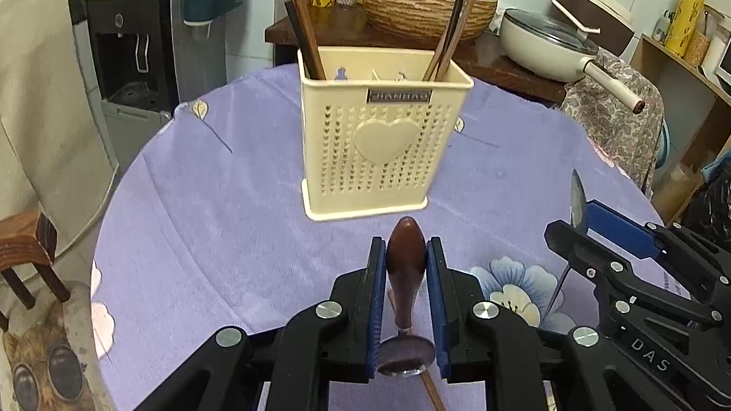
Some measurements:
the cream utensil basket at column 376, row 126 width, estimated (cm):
13
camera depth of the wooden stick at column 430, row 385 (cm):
21
